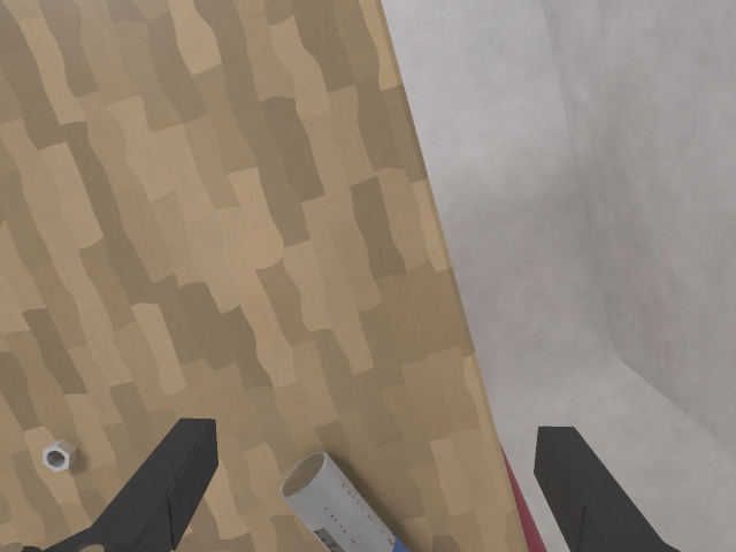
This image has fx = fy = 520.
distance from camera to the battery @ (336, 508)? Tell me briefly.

The battery @ (336, 508) appears at a camera distance of 17.5 centimeters.

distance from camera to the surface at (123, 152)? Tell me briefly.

The surface at (123, 152) appears at a camera distance of 17.0 centimeters.

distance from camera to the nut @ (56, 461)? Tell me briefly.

The nut @ (56, 461) appears at a camera distance of 19.2 centimeters.

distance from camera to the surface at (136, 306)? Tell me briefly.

The surface at (136, 306) appears at a camera distance of 18.1 centimeters.

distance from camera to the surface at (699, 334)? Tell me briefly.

The surface at (699, 334) appears at a camera distance of 72.7 centimeters.

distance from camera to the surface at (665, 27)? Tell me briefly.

The surface at (665, 27) appears at a camera distance of 60.8 centimeters.

